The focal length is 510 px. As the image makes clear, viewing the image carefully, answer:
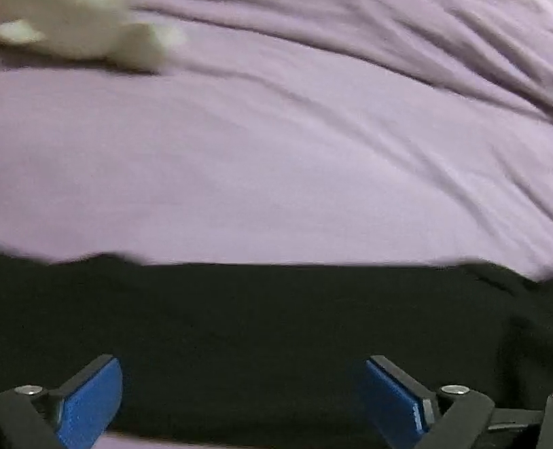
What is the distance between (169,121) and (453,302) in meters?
0.270

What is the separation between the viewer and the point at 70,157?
353mm

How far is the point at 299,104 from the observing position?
50.4cm

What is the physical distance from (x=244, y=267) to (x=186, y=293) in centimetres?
4.4

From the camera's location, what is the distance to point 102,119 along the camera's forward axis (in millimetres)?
403

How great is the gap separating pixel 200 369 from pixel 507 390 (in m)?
0.183

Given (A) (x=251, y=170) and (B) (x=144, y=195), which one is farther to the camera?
(A) (x=251, y=170)

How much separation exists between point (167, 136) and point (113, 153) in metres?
0.052

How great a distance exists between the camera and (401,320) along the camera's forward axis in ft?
0.981

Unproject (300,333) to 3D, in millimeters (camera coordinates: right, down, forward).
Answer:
(14, 60, 274)

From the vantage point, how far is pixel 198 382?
0.229 meters

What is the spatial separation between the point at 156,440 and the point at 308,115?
356 millimetres

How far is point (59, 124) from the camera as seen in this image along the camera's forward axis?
0.382 meters

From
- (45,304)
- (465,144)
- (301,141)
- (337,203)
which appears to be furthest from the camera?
(465,144)

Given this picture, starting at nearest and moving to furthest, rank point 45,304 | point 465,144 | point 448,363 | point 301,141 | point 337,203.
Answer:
point 45,304 → point 448,363 → point 337,203 → point 301,141 → point 465,144

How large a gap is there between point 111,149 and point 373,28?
0.441 m

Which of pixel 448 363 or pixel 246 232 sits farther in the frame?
pixel 246 232

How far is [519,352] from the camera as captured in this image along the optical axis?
0.298 meters

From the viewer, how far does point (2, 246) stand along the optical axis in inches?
10.70

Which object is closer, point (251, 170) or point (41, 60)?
point (251, 170)

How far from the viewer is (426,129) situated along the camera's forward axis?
0.536 metres

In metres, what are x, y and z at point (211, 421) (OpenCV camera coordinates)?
(-0.029, 0.090, 0.218)

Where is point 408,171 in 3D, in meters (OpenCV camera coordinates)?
(0.121, -0.049, 0.454)
